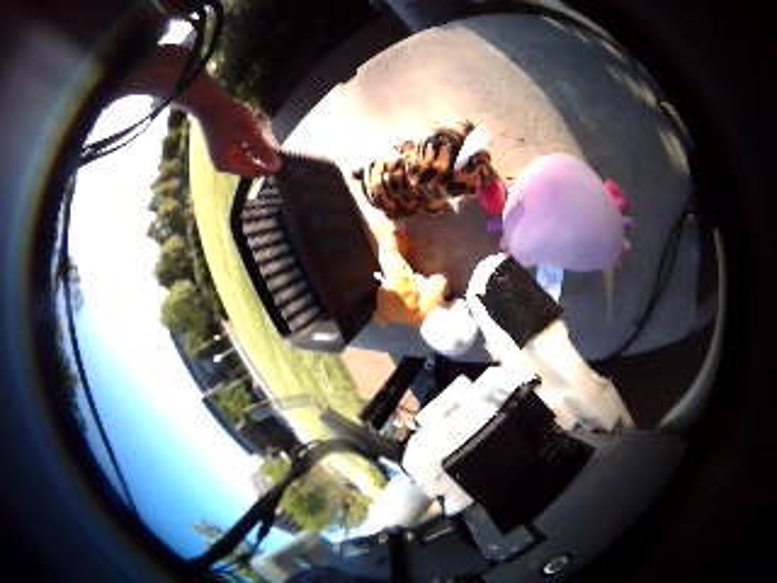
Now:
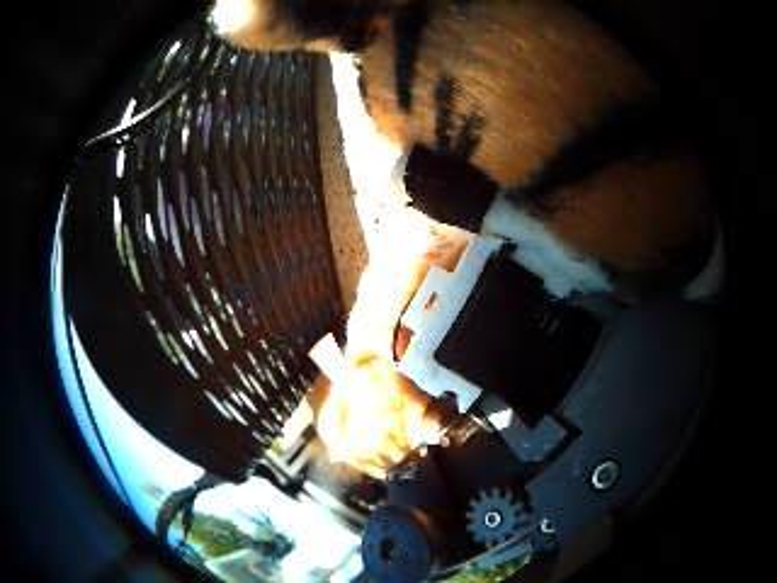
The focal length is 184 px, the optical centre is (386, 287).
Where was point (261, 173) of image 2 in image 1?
[351, 235]
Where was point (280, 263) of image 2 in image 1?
[362, 260]
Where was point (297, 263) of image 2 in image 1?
[366, 261]
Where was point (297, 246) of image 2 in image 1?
[365, 256]
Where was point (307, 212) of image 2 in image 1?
[365, 245]
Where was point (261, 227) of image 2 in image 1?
[355, 250]
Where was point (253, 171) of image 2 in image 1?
[350, 235]
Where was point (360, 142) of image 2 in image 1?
[376, 219]
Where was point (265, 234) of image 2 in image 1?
[357, 252]
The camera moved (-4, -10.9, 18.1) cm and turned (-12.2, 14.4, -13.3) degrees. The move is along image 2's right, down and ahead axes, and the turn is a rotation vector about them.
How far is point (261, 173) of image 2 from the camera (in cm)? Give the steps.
Match in image 1: (351, 235)
Lens distortion: too large to triangulate
Depth ≈ 6.3 cm
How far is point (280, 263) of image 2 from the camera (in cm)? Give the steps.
Match in image 1: (362, 260)
Lens distortion: too large to triangulate
Depth ≈ 8.3 cm
